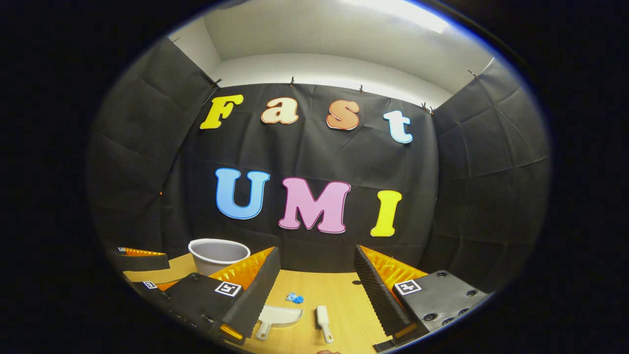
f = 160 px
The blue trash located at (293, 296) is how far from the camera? Seen from the camera, the blue trash located at (293, 296) lies at a depth of 48.6 cm.
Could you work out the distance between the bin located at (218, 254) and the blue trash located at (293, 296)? In the real scene, the bin located at (218, 254) and the blue trash located at (293, 296) are separated by 36.5 cm, point to point.
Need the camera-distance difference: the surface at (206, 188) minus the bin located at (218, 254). Behind the bin located at (218, 254), at a greater camera distance, sits the surface at (206, 188), by 29.3 cm.
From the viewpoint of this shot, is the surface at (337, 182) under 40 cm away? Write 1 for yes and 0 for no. 0
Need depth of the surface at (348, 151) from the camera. The surface at (348, 151) sits 83.3 cm from the camera.
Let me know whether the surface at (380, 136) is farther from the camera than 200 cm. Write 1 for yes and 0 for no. 0
